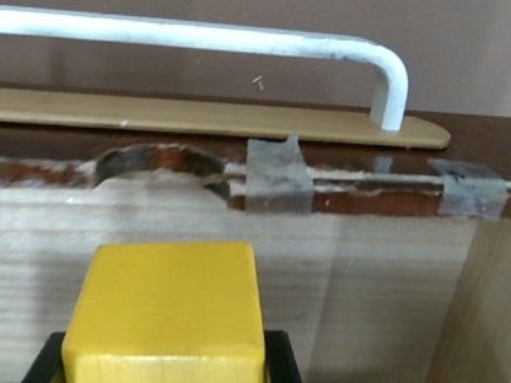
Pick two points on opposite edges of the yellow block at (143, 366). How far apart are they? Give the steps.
True size ~ 4.8 cm
Edge pixels: (63, 368), (266, 364)
Size in pixels = sqrt((266 - 63)**2 + (368 - 364)**2) = 203 px
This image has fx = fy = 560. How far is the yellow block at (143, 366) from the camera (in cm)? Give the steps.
Depth = focal length * true size / size in pixels = 560 * 4.8 / 203 = 13.2 cm
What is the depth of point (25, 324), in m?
0.256
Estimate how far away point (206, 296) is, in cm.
14.8
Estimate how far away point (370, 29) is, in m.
0.340
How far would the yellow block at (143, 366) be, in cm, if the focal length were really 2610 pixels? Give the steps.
Depth = focal length * true size / size in pixels = 2610 * 4.8 / 203 = 61.7 cm
